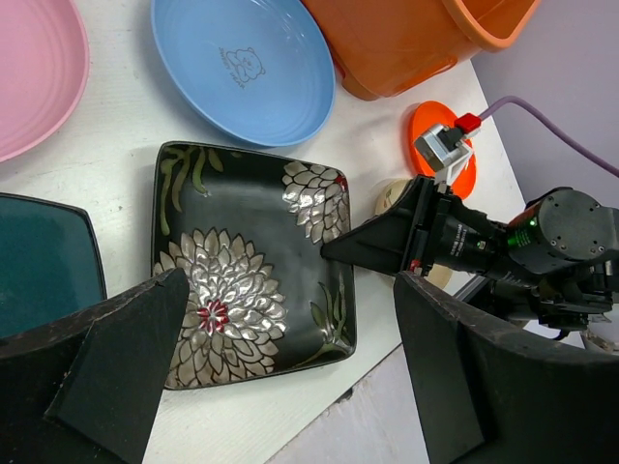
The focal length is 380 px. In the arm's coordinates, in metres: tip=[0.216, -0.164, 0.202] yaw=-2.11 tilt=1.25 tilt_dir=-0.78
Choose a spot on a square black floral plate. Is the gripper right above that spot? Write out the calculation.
Square black floral plate: pixel (244, 219)
Going straight down, the gripper lands at: (154, 311)
Offset right in the picture ≈ 0.067 m
Offset up in the picture ≈ 0.085 m
Picture right, in the arm's axes = (cos(yaw), sin(yaw)) = (cos(-2.11), sin(-2.11)) = (-0.513, -0.858)
Picture up, in the arm's axes = (-sin(yaw), cos(yaw)) = (0.858, -0.513)
Move = offset right * picture right + offset up * picture up = 0.067 * (-0.513, -0.858) + 0.085 * (0.858, -0.513) = (0.039, -0.101) m
Goal = tip + move = (0.216, -0.164) + (0.039, -0.101) = (0.255, -0.265) m
Distance to move = sqrt(0.039^2 + (-0.101)^2) = 0.108 m
Lined up (within 0.02 m)? 0.108 >= 0.02, so no
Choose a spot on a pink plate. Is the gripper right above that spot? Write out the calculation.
Pink plate: pixel (44, 43)
Going straight down, the gripper lands at: (154, 311)
Offset right in the picture ≈ -0.106 m
Offset up in the picture ≈ 0.192 m
Picture right, in the arm's axes = (cos(yaw), sin(yaw)) = (cos(-2.11), sin(-2.11)) = (-0.513, -0.858)
Picture up, in the arm's axes = (-sin(yaw), cos(yaw)) = (0.858, -0.513)
Move = offset right * picture right + offset up * picture up = -0.106 * (-0.513, -0.858) + 0.192 * (0.858, -0.513) = (0.219, -0.008) m
Goal = tip + move = (0.216, -0.164) + (0.219, -0.008) = (0.435, -0.172) m
Distance to move = sqrt(0.219^2 + (-0.008)^2) = 0.219 m
Lined up (within 0.02 m)? 0.219 >= 0.02, so no
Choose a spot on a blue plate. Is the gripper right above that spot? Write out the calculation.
Blue plate: pixel (250, 62)
Going straight down, the gripper lands at: (154, 311)
Offset right in the picture ≈ 0.063 m
Offset up in the picture ≈ 0.255 m
Picture right, in the arm's axes = (cos(yaw), sin(yaw)) = (cos(-2.11), sin(-2.11)) = (-0.513, -0.858)
Picture up, in the arm's axes = (-sin(yaw), cos(yaw)) = (0.858, -0.513)
Move = offset right * picture right + offset up * picture up = 0.063 * (-0.513, -0.858) + 0.255 * (0.858, -0.513) = (0.186, -0.185) m
Goal = tip + move = (0.216, -0.164) + (0.186, -0.185) = (0.402, -0.349) m
Distance to move = sqrt(0.186^2 + (-0.185)^2) = 0.262 m
Lined up (within 0.02 m)? 0.262 >= 0.02, so no
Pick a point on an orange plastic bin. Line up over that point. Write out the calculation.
Orange plastic bin: pixel (390, 45)
Going straight down, the gripper lands at: (154, 311)
Offset right in the picture ≈ 0.180 m
Offset up in the picture ≈ 0.277 m
Picture right, in the arm's axes = (cos(yaw), sin(yaw)) = (cos(-2.11), sin(-2.11)) = (-0.513, -0.858)
Picture up, in the arm's axes = (-sin(yaw), cos(yaw)) = (0.858, -0.513)
Move = offset right * picture right + offset up * picture up = 0.180 * (-0.513, -0.858) + 0.277 * (0.858, -0.513) = (0.145, -0.297) m
Goal = tip + move = (0.216, -0.164) + (0.145, -0.297) = (0.361, -0.461) m
Distance to move = sqrt(0.145^2 + (-0.297)^2) = 0.331 m
Already lined up (within 0.02 m)? 0.331 >= 0.02, so no
